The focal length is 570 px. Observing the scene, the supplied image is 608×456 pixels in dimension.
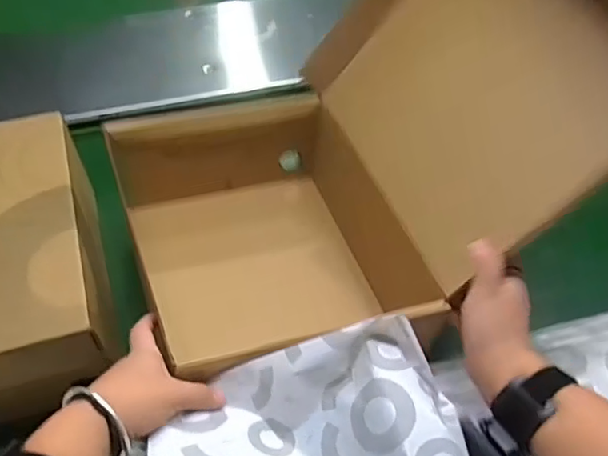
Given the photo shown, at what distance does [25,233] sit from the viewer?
531 mm

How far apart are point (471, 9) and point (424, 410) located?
332 millimetres

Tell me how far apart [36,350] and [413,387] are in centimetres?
30.4

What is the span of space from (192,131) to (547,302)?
55.6 centimetres

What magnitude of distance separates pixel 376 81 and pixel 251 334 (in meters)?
0.27

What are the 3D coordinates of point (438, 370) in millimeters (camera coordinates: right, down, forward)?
(129, 138, 528)

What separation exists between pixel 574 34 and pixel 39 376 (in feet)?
1.63

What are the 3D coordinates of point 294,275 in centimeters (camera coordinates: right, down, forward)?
(-0.9, 5.3, 60.5)

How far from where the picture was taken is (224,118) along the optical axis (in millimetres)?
634

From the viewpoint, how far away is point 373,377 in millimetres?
372

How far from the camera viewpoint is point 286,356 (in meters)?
0.40

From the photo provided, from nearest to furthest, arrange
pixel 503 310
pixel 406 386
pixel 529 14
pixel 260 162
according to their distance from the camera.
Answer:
pixel 406 386, pixel 503 310, pixel 529 14, pixel 260 162

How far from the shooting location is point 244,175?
671mm

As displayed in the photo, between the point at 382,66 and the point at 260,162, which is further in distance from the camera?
the point at 260,162

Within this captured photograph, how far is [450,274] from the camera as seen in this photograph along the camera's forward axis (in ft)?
1.59

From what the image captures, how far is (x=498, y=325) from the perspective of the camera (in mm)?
396

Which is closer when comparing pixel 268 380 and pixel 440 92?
pixel 268 380

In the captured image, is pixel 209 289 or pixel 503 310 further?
pixel 209 289

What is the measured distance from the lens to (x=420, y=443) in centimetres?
33.9

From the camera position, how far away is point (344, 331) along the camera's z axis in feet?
1.27

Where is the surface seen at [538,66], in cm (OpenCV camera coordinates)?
(17.9, -12.0, 45.0)

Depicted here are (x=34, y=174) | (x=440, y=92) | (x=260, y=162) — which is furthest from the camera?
(x=260, y=162)

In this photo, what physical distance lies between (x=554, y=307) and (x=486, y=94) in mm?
462
